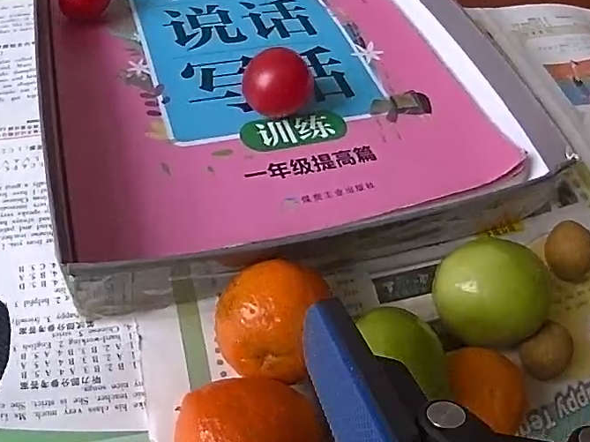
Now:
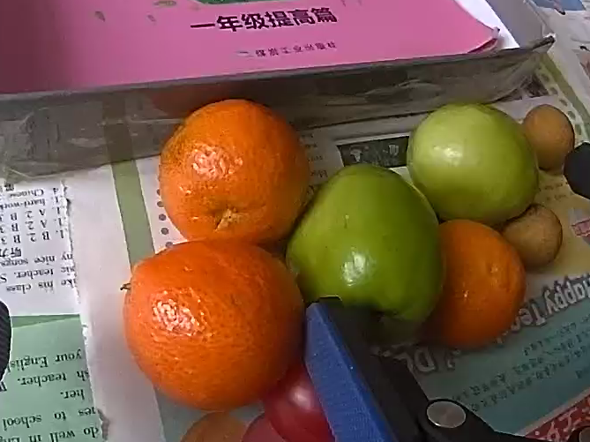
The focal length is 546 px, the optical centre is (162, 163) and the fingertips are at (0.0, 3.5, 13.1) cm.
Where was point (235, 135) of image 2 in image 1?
[276, 296]
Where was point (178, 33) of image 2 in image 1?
[234, 184]
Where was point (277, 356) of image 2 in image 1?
out of view
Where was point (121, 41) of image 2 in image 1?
[184, 194]
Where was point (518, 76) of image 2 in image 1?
[547, 190]
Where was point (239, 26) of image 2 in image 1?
[288, 172]
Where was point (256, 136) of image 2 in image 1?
[293, 297]
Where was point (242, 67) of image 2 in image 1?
[288, 221]
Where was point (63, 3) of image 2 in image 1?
[133, 156]
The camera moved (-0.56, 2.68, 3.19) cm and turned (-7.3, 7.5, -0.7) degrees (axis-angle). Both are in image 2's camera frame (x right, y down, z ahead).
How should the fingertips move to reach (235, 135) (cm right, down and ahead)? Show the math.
Same point in image 1: (276, 296)
Lens distortion: small
Without the rotation = (276, 296) rotated by (7.3, -7.5, 0.7) degrees = (200, 223)
Shift in y = 223 − 135 = 88 px
Pixels from centre = 223 − 163 = 60 px
Depth = (focal length × move down − pixels from centre × move ahead) ÷ shift = (546 × 2.68 − 60 × 3.19) ÷ 88 = (1463.28 − 191.4) ÷ 88 = 1271.88 ÷ 88 = 14.5 cm
Right of the camera = (x − centre x) × depth ÷ focal length = (235 − 162) × 14.5 ÷ 546 = 1.9 cm
Down from the camera = (y − centre y) × depth ÷ focal length = (135 − 163) × 14.5 ÷ 546 = -0.7 cm
Offset = (right, down, depth) − fingertips = (1.9, -0.7, 14.5) − (0.0, 3.5, 13.1) = (1.9, -4.2, 1.4) cm
Between the fingers? no
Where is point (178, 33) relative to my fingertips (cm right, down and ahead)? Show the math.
Same point in image 1: (234, 184)
Lens distortion: small
Without the rotation = (234, 184) rotated by (7.3, -7.5, 0.7) degrees = (162, 115)
Shift in y = 115 − 33 = 82 px
Pixels from centre = 115 − 163 = -48 px
Depth = (focal length × move down − pixels from centre × move ahead) ÷ shift = (546 × 2.68 − (-48) × 3.19) ÷ 82 = (1463.28 − (-153.12)) ÷ 82 = 1616.4 ÷ 82 = 19.7 cm
Right of the camera = (x − centre x) × depth ÷ focal length = (178 − 162) × 19.7 ÷ 546 = 0.6 cm
Down from the camera = (y − centre y) × depth ÷ focal length = (33 − 163) × 19.7 ÷ 546 = -4.7 cm
Offset = (right, down, depth) − fingertips = (0.6, -4.7, 19.7) − (0.0, 3.5, 13.1) = (0.6, -8.2, 6.6) cm
Between the fingers? no
